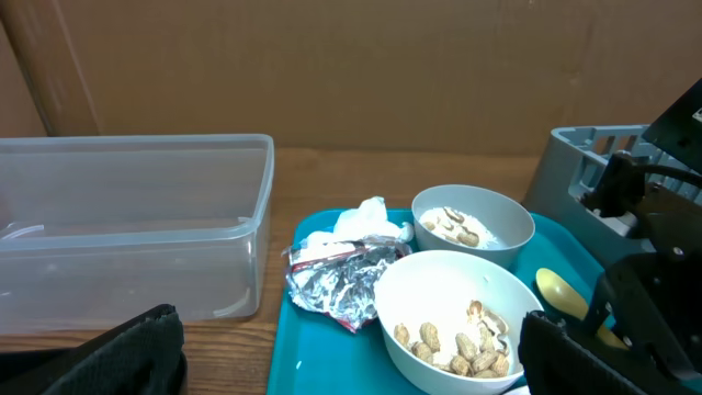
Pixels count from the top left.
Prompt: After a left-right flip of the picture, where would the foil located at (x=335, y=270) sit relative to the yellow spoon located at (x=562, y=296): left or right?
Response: right

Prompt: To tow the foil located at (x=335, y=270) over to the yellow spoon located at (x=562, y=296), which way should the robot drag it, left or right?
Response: right

